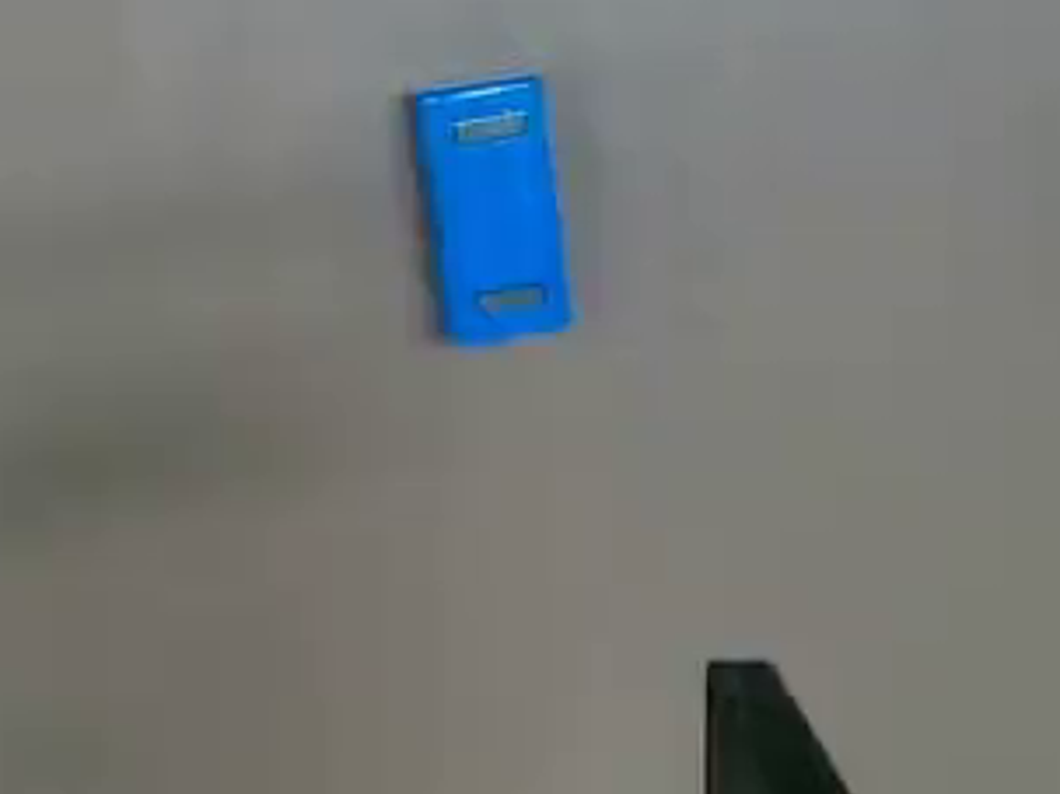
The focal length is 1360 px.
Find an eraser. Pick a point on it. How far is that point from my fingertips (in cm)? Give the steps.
Where the fingertips would meet: at (318, 673), depth ≈ 15.6 cm
Eraser: at (484, 208), depth ≈ 56.2 cm
Ahead = object depth − fingertip depth = 56.2 − 15.6 = 40.6 cm
Right of the fingertips ≈ 4.6 cm
Down from the fingertips ≈ -5.1 cm
Straight-line distance = √(ahead² + right² + down²) = √(40.6² + 4.6² + (-5.1)²) = 41.2 cm
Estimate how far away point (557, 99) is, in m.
0.588
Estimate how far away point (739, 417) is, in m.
0.609
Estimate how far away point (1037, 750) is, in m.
0.636
